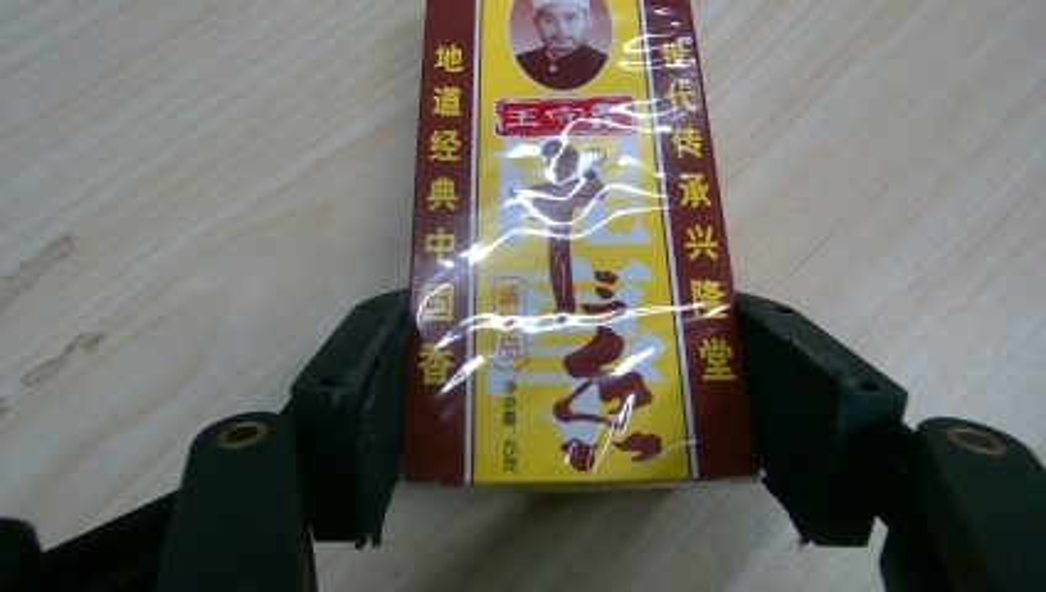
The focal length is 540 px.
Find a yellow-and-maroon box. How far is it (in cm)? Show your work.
Position in the image: (576, 233)
Endpoints: (413, 244), (726, 244)
Span in the image = 726 - 413 = 313 px
Actual span ~ 5.1 cm
Distance = focal length * actual span / span in the image = 540 * 5.1 / 313 = 8.8 cm
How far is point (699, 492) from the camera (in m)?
0.109
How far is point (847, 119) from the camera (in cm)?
13.5
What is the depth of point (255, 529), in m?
0.050
